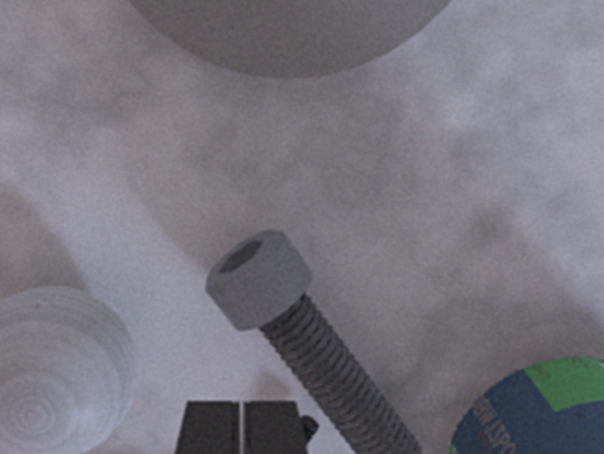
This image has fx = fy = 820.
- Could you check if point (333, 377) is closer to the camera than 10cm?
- No
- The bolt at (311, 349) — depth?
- It's roughly 20.8cm from the lens.
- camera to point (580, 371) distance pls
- 22.4cm or so.
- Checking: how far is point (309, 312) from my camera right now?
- Roughly 20.9cm.
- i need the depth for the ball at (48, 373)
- About 18.1cm.
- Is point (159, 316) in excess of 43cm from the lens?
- No
